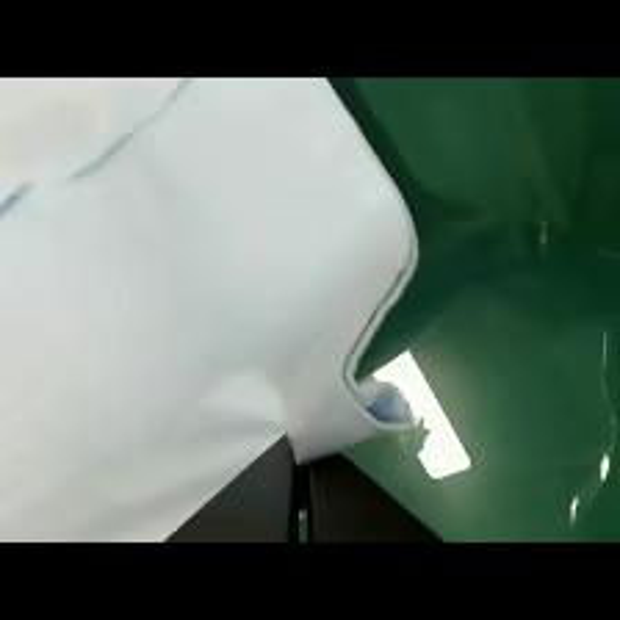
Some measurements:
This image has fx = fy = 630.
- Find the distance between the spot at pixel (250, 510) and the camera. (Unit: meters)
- Its depth is about 0.119 meters.
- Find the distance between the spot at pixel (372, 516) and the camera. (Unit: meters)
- Its depth is about 0.115 meters.
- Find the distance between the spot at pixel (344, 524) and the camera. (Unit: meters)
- Its depth is about 0.112 meters.
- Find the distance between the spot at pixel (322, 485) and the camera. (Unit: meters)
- Its depth is about 0.132 meters.
